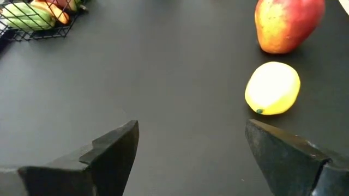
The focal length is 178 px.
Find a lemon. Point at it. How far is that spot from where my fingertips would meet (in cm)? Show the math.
Where the fingertips would meet: pixel (192, 130), depth: about 11.0 cm
Lemon: pixel (273, 89), depth: about 18.8 cm
Ahead = object depth - fingertip depth = 18.8 - 11.0 = 7.8 cm
Right of the fingertips: about 9.4 cm
Down from the fingertips: about -3.1 cm
Total distance = sqrt(ahead^2 + right^2 + down^2) = sqrt(7.8^2 + 9.4^2 + (-3.1)^2) = 12.6 cm
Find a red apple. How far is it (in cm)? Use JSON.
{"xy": [288, 24], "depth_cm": 20.9}
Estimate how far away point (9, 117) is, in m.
0.296
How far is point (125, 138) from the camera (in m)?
0.084
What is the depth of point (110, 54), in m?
0.334
